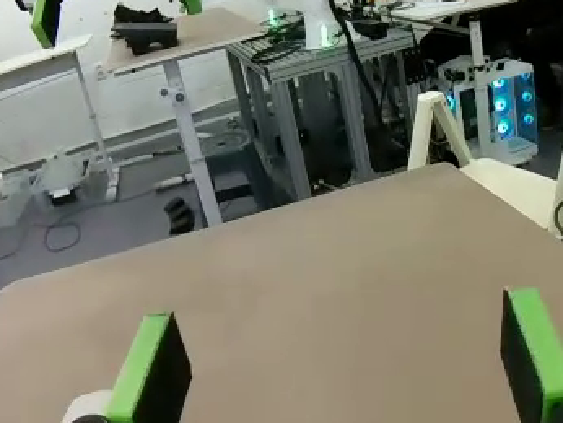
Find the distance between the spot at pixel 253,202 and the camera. The camera is 284.7 centimeters from the spot at pixel 253,202.
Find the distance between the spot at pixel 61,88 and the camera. The camera is 370.4 centimeters from the spot at pixel 61,88.
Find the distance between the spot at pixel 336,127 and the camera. The camera is 263.2 centimeters from the spot at pixel 336,127.
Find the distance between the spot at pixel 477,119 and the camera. The camera is 263.5 centimeters from the spot at pixel 477,119.
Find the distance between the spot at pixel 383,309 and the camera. The camera is 51.5 centimeters from the spot at pixel 383,309.
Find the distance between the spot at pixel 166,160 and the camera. The camera is 375.6 centimeters from the spot at pixel 166,160.
